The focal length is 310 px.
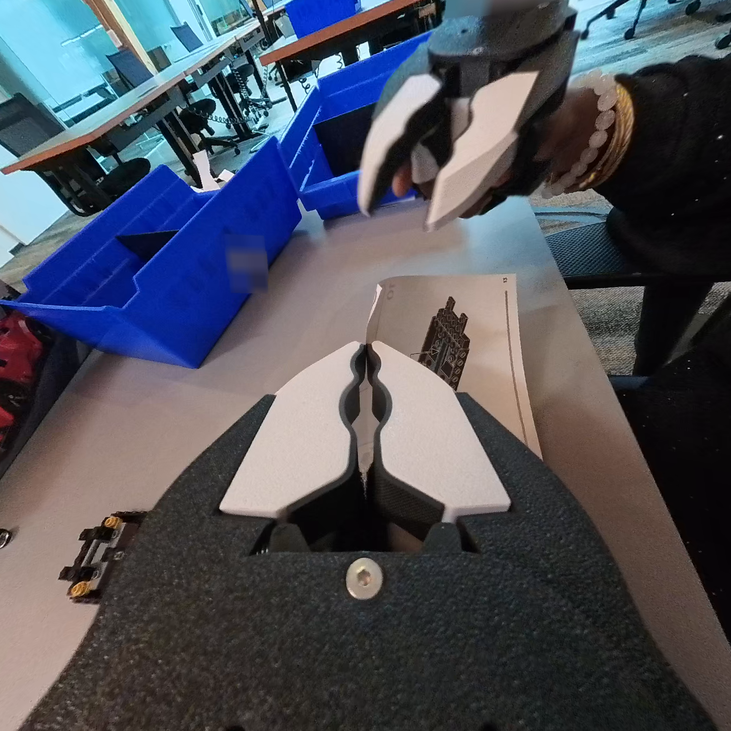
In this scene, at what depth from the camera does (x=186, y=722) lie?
3.7cm

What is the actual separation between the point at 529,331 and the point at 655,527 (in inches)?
5.33

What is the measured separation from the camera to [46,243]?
3.492m

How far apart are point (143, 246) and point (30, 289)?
0.405ft

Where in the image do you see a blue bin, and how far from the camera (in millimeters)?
(166, 300), 276 millimeters

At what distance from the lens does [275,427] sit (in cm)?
8.4

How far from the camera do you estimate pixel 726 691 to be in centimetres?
11.6

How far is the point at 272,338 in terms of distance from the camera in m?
0.316

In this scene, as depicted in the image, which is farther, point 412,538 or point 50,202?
point 50,202

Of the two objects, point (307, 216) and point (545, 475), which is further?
point (307, 216)

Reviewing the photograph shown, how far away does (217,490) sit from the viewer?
0.068m

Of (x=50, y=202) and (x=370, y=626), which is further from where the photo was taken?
(x=50, y=202)

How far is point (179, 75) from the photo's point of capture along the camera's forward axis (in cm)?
225.5

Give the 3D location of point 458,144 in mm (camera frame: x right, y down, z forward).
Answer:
(46, -108, 150)

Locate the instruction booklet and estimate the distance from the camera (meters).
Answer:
(486, 328), 0.234 meters

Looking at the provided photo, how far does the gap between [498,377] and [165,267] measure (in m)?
0.290

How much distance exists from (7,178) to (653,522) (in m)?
5.820

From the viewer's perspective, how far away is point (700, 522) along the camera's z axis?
166mm

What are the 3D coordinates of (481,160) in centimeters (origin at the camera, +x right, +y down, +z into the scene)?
(5.5, -9.6, 14.4)

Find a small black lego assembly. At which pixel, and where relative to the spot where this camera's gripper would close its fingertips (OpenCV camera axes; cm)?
(97,554), offset (-19.2, 14.4, 7.6)
